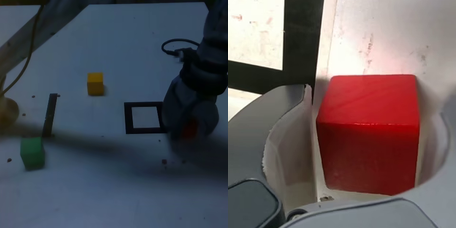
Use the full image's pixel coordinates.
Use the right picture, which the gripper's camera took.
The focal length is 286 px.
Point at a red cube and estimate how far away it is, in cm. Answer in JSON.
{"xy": [371, 131], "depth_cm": 11.0}
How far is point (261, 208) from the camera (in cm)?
6.7
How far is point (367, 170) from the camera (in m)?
0.122
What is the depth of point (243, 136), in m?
0.089
